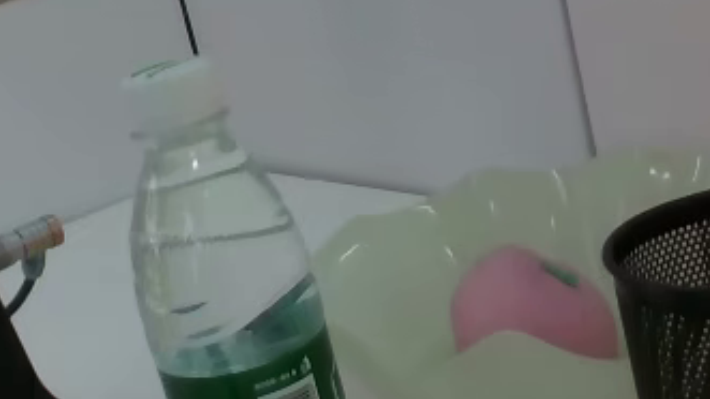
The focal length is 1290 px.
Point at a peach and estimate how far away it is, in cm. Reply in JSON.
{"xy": [530, 299], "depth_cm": 51.5}
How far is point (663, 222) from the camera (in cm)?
39.5
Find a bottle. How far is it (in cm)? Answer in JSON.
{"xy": [241, 382], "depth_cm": 41.9}
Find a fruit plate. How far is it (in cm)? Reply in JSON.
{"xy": [425, 256], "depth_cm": 60.9}
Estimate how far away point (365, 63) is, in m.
0.853
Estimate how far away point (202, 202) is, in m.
0.421
